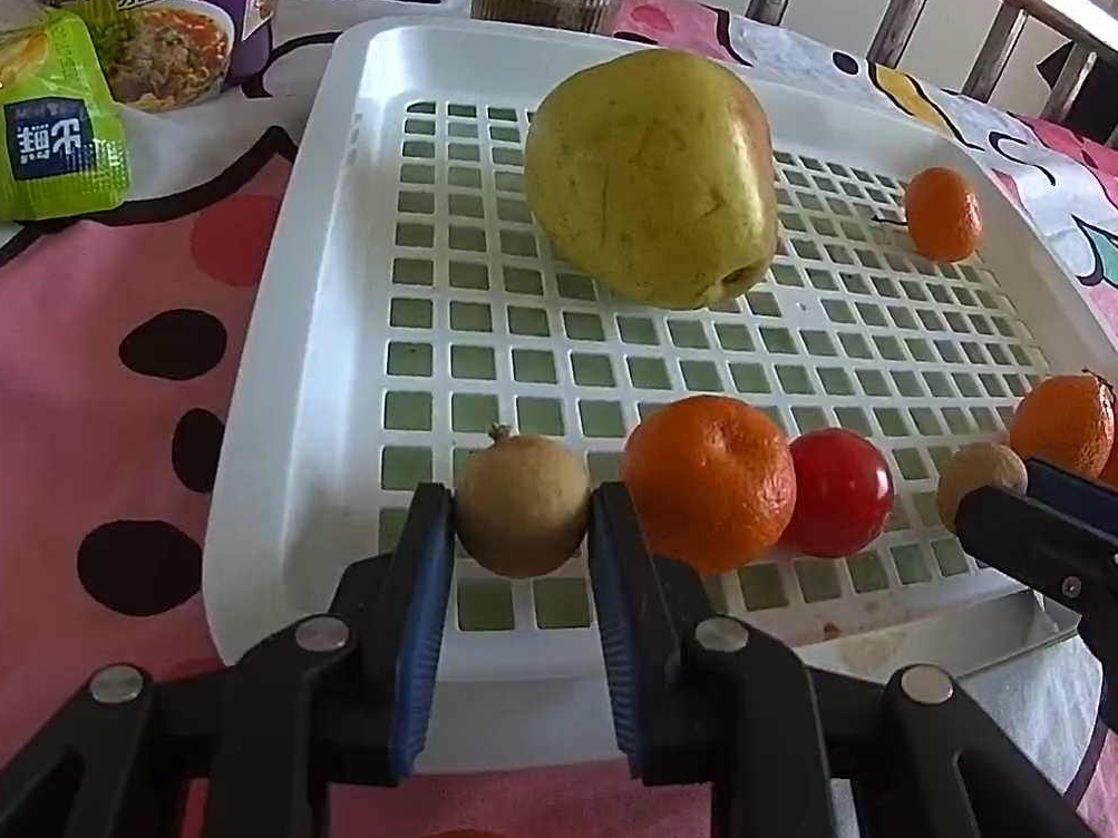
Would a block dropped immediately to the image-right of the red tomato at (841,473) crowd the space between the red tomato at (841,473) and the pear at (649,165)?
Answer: no
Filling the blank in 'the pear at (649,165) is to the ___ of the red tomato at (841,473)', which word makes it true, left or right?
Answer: left
